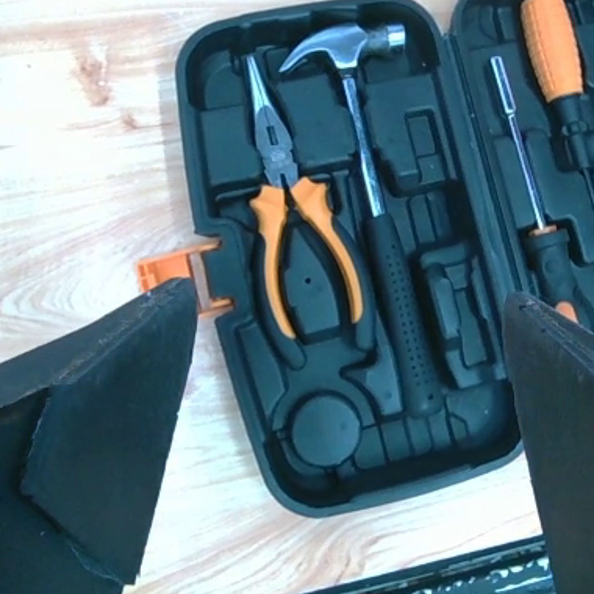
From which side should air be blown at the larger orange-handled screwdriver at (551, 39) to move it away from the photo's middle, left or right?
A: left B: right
A
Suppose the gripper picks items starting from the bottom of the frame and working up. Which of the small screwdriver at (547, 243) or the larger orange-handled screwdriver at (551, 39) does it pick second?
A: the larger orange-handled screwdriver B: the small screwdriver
A
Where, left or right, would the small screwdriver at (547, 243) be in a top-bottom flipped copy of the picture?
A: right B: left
A
